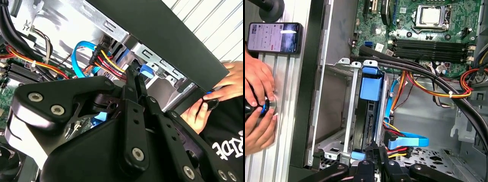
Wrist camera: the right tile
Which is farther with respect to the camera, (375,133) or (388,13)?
(388,13)

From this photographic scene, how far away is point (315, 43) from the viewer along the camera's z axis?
18.1cm

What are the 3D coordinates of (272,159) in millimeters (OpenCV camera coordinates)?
(-248, 177, 392)

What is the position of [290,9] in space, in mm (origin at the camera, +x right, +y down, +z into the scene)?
(-203, -222, 394)

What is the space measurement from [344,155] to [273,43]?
1.182 feet

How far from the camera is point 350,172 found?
10.4 cm

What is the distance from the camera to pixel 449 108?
309 mm

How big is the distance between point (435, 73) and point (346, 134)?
17.9 centimetres

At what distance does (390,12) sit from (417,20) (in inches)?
2.55

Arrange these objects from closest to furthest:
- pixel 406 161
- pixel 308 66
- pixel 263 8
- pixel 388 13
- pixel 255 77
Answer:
pixel 308 66 → pixel 406 161 → pixel 388 13 → pixel 255 77 → pixel 263 8

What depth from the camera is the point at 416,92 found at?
32.4cm

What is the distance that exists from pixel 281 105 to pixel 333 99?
0.195 metres

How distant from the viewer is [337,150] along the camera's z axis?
20.3 centimetres

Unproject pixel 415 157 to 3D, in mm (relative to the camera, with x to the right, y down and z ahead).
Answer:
(85, 112, 260)

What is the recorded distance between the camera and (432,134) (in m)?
0.315

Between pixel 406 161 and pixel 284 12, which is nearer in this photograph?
pixel 406 161

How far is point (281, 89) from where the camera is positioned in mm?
395

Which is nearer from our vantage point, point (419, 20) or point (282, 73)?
point (419, 20)

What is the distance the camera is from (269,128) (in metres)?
0.375

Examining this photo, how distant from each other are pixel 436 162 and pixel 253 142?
0.404m

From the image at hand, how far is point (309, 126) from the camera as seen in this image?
0.602 feet

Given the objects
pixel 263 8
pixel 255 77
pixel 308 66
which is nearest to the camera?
pixel 308 66

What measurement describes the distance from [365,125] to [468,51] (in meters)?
0.247
